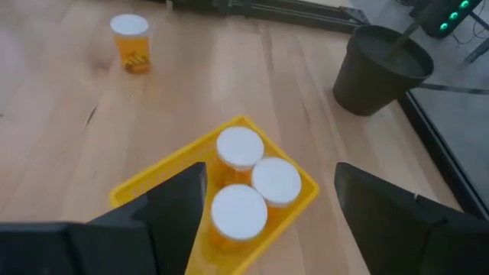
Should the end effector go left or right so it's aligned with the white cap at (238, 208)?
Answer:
left
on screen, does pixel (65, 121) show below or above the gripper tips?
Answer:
above
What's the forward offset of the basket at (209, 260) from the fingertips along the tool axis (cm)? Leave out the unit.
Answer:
8.1
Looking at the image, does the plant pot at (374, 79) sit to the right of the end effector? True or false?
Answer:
true
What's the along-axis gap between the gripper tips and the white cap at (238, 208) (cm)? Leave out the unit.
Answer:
7.2
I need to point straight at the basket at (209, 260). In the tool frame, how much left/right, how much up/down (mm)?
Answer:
left: 42 and down: 136
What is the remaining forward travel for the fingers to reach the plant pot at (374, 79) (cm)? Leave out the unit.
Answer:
24.6
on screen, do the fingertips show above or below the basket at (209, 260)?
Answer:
above
